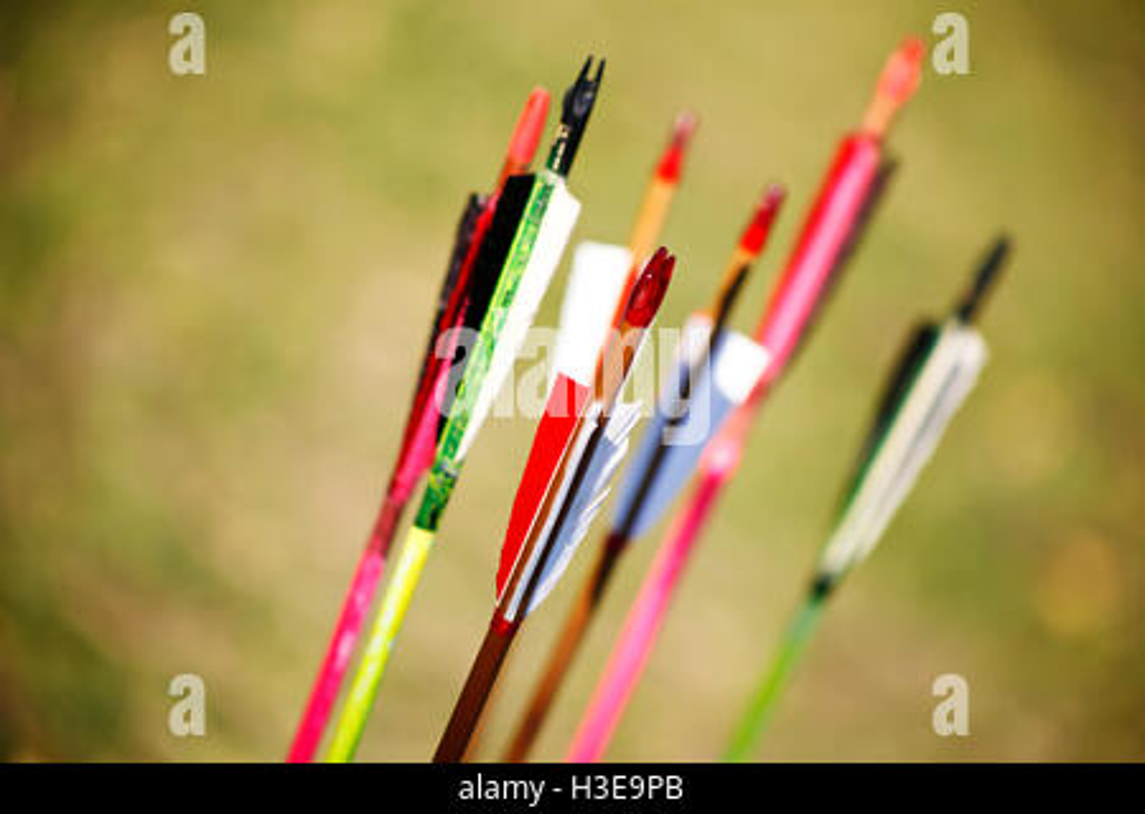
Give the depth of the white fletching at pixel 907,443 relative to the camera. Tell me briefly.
Its depth is about 0.276 m.
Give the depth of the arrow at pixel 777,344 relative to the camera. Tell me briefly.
Its depth is about 0.259 m.
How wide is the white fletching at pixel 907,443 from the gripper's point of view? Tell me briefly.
Approximately 0.016 m.
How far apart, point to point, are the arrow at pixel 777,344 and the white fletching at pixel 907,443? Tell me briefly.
They're about 0.060 m apart.
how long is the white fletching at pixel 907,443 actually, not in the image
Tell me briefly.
0.095 m end to end.
